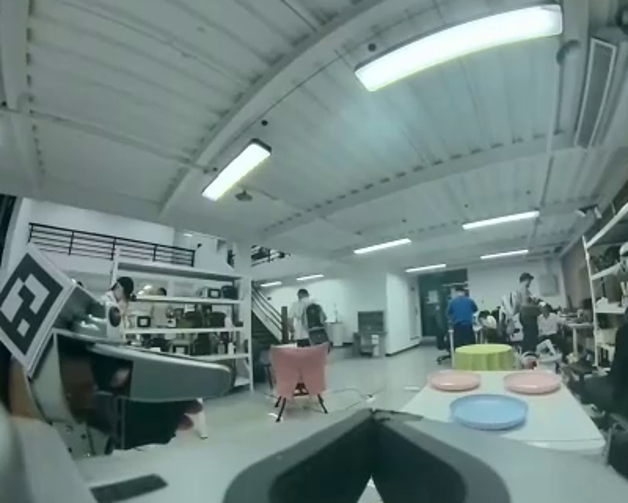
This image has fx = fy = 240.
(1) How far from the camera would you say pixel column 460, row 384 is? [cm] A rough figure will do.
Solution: 82
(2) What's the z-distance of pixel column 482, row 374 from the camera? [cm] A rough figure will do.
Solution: 90
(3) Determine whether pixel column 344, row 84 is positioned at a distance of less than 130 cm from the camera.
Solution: no
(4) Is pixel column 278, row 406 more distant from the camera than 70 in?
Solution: yes
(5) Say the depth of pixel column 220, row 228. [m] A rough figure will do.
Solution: 4.48
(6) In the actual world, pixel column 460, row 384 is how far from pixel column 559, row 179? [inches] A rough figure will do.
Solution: 144
